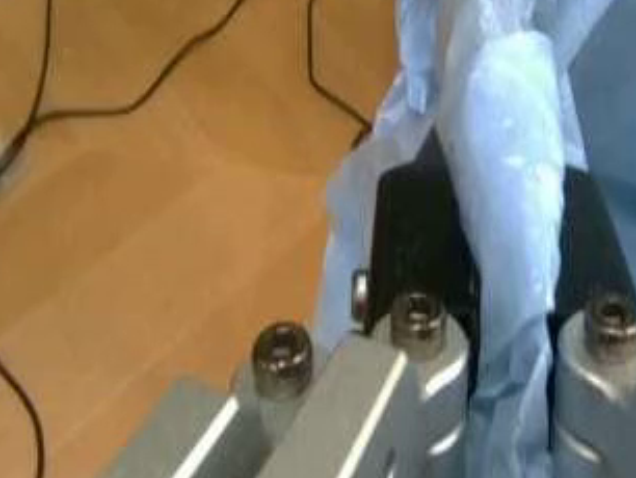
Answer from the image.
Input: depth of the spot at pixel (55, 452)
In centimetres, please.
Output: About 86.7 centimeters.
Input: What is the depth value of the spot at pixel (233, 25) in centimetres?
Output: About 116.1 centimeters.
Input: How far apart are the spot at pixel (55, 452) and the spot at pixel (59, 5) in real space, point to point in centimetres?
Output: About 56.3 centimeters.
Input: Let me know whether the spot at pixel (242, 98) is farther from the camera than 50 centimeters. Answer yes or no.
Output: Yes.
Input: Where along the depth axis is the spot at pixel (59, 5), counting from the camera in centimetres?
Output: About 115.1 centimeters.
